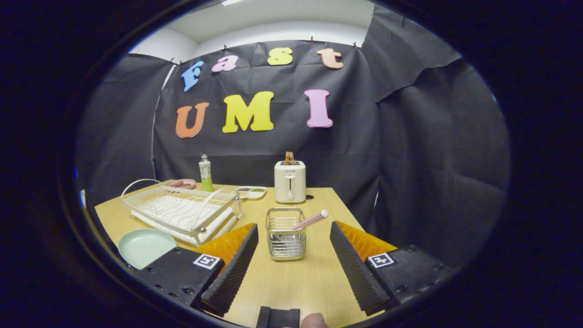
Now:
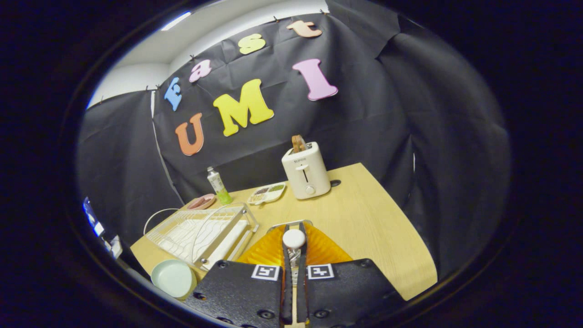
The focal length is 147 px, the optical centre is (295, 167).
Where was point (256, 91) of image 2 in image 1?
[265, 102]
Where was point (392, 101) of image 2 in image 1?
[374, 143]
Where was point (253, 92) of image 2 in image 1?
[262, 102]
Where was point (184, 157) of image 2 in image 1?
[176, 137]
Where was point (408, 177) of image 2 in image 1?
[368, 209]
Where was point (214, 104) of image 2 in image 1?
[224, 99]
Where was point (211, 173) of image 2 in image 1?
[204, 160]
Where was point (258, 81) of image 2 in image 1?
[271, 94]
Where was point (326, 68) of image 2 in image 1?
[331, 101]
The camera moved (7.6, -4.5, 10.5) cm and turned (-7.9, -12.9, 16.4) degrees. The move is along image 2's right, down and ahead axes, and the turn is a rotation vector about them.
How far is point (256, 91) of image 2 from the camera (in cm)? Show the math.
Match in image 1: (265, 102)
Lens distortion: too large to triangulate
Depth: about 66.4 cm
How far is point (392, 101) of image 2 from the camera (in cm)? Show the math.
Match in image 1: (374, 143)
Lens distortion: too large to triangulate
Depth: about 55.1 cm
